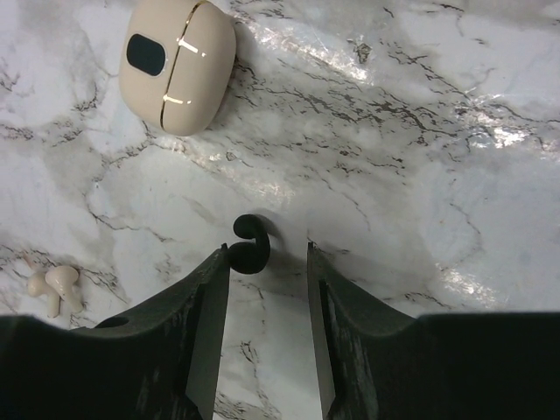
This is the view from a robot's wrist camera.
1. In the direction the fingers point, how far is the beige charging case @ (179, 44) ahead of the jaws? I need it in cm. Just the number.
4.8
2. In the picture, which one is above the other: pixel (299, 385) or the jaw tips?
the jaw tips
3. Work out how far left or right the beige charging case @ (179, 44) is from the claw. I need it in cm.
left: 3.2
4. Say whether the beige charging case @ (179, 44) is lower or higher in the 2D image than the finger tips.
higher
